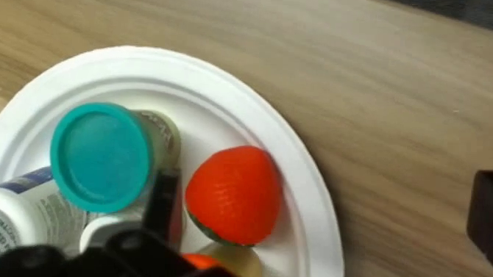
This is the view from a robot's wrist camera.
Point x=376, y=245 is 0.0 cm above the work surface.
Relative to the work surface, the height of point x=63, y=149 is 5.9 cm.
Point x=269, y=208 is 3.1 cm above the work surface.
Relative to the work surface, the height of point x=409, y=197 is 0.0 cm.
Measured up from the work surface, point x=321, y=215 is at 1.8 cm.
